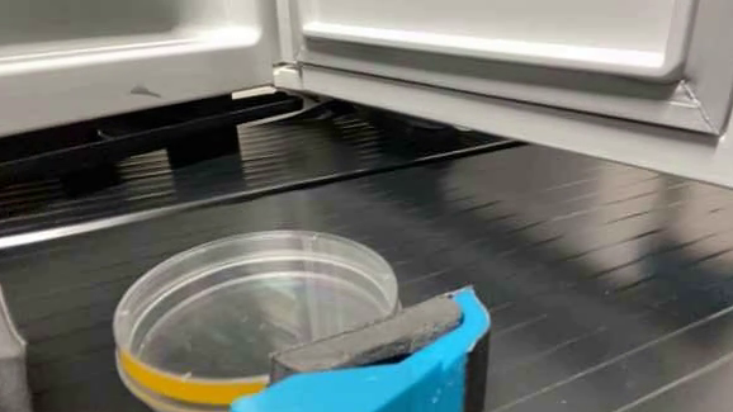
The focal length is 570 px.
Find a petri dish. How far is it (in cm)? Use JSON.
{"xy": [201, 322], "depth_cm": 20.3}
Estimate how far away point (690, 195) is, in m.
0.33
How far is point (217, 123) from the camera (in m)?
0.41
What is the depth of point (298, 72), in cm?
43.6
